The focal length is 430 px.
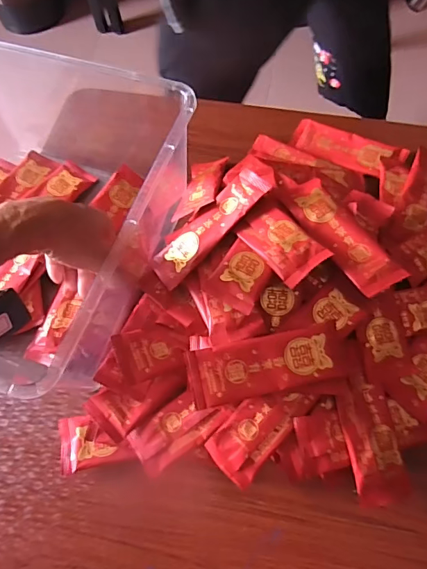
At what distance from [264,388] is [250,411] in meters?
0.027

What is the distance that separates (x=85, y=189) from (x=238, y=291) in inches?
10.14

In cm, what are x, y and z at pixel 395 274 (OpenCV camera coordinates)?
(15.7, -0.9, 36.1)

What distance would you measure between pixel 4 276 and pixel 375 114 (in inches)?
33.20

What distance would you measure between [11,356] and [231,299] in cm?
24.7

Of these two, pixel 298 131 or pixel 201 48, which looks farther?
pixel 201 48

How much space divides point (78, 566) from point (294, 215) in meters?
0.363

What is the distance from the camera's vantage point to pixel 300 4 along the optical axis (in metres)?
0.703

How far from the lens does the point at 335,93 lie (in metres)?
0.990

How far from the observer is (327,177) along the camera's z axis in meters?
0.456

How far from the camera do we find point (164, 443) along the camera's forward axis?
14.86 inches

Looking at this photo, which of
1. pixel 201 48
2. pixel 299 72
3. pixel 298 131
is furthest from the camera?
pixel 299 72

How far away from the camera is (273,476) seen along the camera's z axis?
39.0 cm

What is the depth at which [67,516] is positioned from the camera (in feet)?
1.255

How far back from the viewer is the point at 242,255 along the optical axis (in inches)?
15.07

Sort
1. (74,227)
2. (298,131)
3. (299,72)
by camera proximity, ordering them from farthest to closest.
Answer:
(299,72) → (298,131) → (74,227)

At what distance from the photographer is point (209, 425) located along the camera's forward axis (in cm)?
38.4

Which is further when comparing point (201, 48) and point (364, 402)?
point (201, 48)

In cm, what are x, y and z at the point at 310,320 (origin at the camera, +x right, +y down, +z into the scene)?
(8.7, 3.3, 37.9)

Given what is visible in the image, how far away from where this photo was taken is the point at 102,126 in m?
0.529

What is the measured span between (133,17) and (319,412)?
145.1 cm

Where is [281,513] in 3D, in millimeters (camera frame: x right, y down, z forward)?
(60, 202, 375)

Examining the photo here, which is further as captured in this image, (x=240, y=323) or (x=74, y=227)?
(x=240, y=323)
